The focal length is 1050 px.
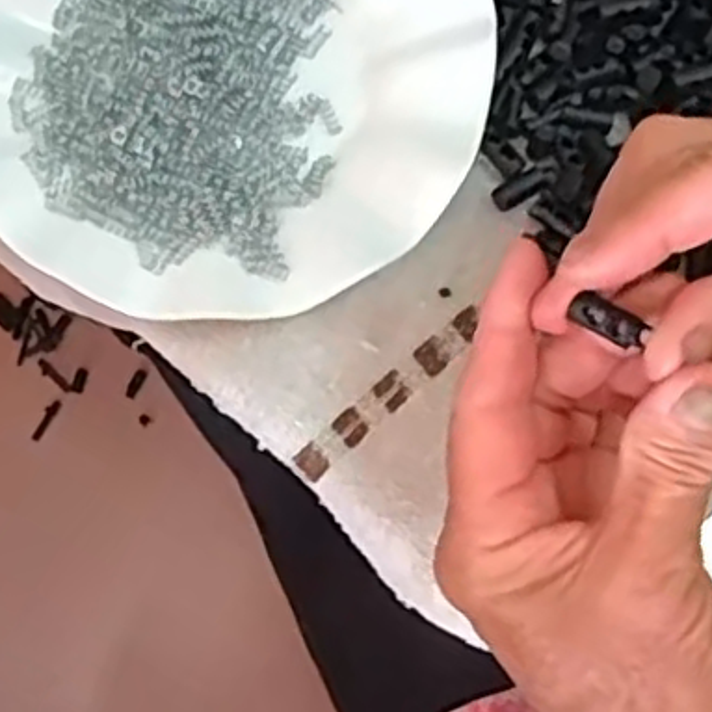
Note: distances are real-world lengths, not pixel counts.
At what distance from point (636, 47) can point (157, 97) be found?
0.558 feet

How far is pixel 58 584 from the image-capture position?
2.730ft

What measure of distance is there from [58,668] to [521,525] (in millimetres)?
635

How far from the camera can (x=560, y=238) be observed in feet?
1.197

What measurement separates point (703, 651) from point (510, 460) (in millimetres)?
65

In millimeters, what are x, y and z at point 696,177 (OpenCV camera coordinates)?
(82, -44, 260)

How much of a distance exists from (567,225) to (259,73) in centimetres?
11.9

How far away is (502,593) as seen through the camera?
27.8cm

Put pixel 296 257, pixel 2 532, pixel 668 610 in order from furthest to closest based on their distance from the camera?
pixel 2 532, pixel 296 257, pixel 668 610

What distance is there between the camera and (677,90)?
0.370 metres

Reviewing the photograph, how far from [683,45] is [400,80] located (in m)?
0.103

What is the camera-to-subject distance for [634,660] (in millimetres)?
265

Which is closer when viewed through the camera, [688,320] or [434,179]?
[688,320]

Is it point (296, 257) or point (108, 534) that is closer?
point (296, 257)

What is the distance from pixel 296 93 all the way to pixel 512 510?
172mm

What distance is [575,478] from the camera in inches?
11.99

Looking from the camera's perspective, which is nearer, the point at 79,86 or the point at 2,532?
the point at 79,86

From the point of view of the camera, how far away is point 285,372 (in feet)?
1.150

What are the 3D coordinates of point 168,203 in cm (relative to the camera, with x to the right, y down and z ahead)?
(-6.3, -5.1, 34.9)

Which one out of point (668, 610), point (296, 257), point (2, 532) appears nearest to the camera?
point (668, 610)

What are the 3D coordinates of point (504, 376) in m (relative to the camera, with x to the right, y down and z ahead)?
(0.040, 0.005, 0.286)

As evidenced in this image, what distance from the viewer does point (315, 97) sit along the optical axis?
371 millimetres

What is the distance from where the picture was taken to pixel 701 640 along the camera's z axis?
0.868ft
